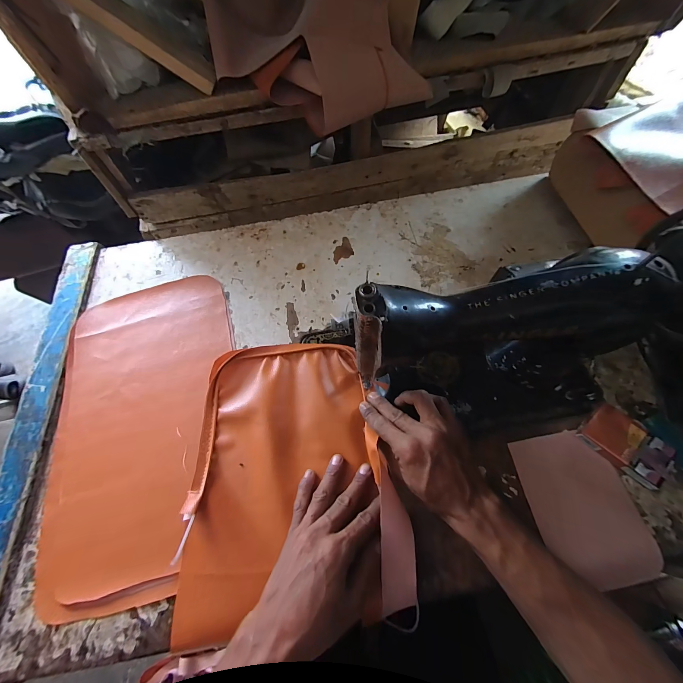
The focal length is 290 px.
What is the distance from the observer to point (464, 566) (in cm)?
31.2

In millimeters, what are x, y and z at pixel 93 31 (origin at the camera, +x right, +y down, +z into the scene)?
(-341, -425, 404)

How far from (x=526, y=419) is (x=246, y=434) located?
35.8 cm

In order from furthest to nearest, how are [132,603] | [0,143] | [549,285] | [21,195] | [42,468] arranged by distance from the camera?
[21,195]
[0,143]
[42,468]
[132,603]
[549,285]

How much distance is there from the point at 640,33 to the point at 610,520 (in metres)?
0.769

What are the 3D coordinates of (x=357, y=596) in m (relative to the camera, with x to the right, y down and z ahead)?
(0.014, 0.234, 0.270)

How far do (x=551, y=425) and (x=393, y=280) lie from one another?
0.289 m

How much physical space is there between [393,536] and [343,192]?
629mm

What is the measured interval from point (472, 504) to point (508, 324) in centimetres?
18.2

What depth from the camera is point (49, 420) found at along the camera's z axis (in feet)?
1.328

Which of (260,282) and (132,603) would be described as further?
(260,282)

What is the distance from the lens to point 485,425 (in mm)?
375

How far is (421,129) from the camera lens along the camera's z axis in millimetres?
1111

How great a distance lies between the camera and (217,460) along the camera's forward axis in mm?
368

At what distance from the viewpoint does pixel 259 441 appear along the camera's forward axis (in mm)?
376

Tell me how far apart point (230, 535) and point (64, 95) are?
2.072 ft

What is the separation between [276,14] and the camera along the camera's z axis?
18.16 inches

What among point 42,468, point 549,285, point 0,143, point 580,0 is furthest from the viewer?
point 0,143

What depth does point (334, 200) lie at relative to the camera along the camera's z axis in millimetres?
658

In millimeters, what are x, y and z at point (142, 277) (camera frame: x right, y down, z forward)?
(-350, -113, 518)

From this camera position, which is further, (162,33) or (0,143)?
(0,143)

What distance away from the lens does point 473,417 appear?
38.0 cm
